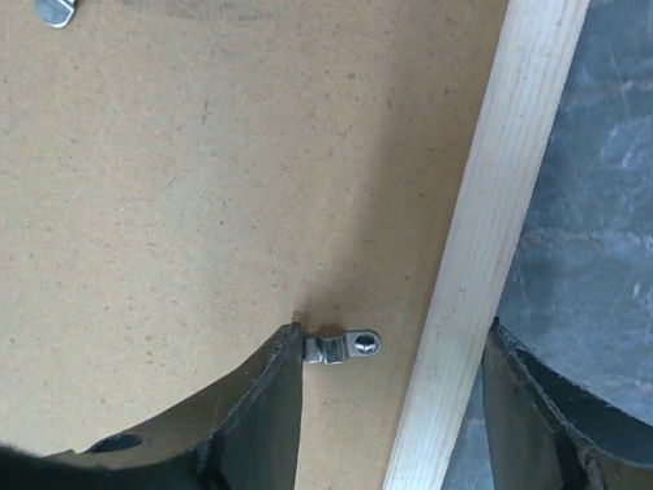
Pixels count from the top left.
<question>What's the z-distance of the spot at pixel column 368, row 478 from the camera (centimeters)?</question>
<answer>18.1 centimeters or so.</answer>
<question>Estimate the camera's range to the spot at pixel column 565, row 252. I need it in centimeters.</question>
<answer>14.6 centimeters or so.</answer>
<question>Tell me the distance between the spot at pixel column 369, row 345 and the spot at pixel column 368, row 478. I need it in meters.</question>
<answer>Roughly 0.050 meters in a straight line.</answer>
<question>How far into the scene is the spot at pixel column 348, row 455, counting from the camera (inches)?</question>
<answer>Its depth is about 7.0 inches.</answer>
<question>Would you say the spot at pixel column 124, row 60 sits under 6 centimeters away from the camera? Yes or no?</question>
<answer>no</answer>
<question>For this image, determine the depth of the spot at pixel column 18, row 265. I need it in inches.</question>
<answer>Approximately 6.9 inches.</answer>
